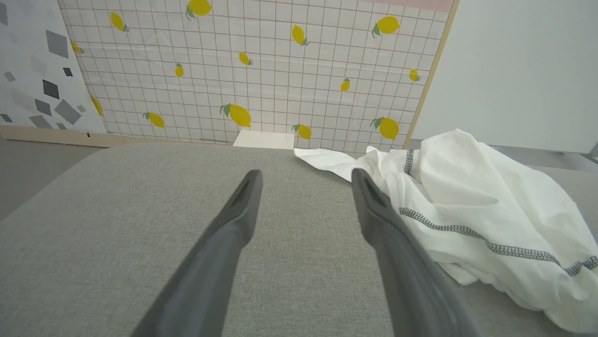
Query: Does this frame include the garment? Return a boolean.
Result: True
